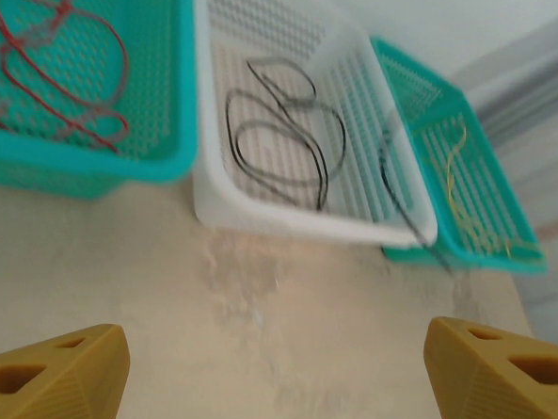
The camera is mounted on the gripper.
Point (351, 210) lies at roughly 17.7 in from the camera.
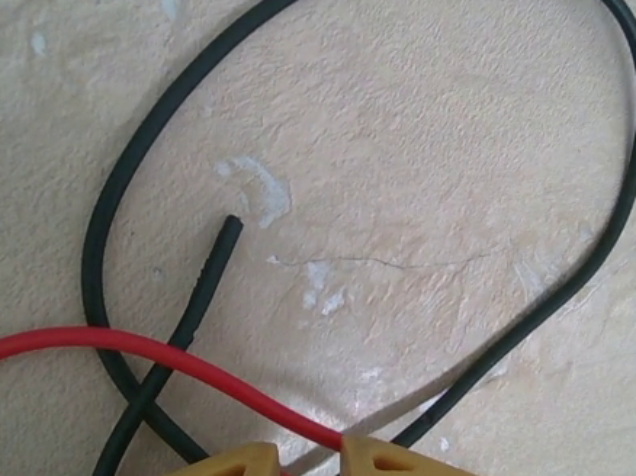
Point (67, 211) lies at roughly 3.4 in from the camera.
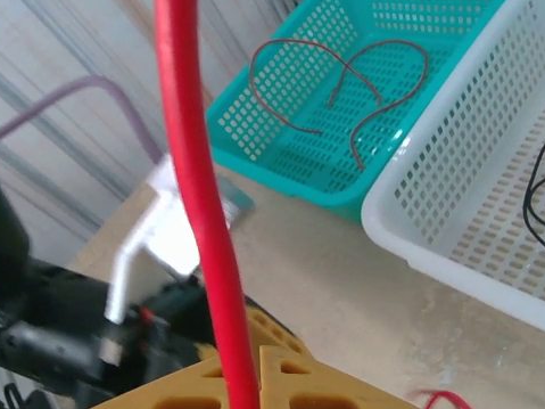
Point (509, 5) lies at roughly 17.1 in from the camera.
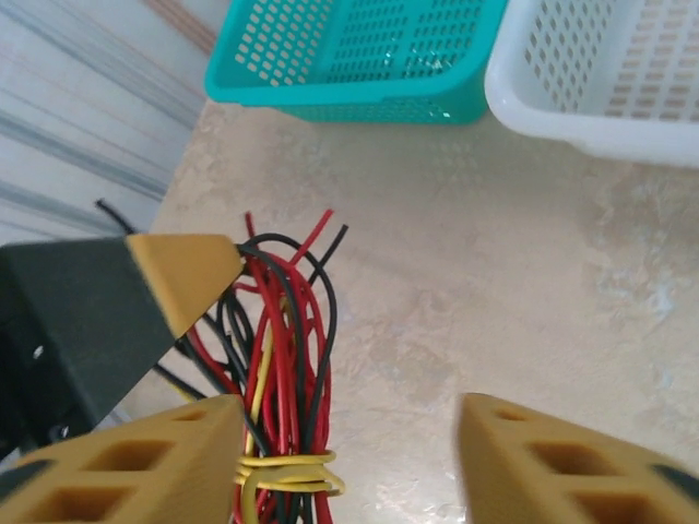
Point (336, 401) lies at roughly 14.0 in from the camera.
